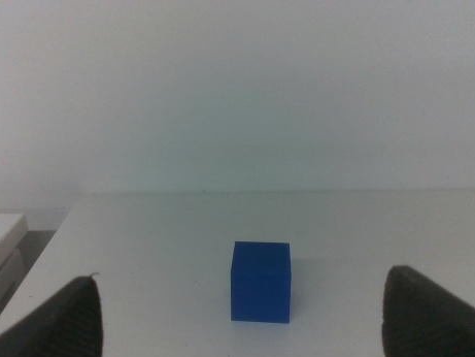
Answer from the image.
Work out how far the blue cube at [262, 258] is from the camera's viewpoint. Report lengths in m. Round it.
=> Around 0.40 m.
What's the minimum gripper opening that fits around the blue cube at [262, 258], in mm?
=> 48 mm
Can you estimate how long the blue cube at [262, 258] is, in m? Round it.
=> Looks like 0.07 m.
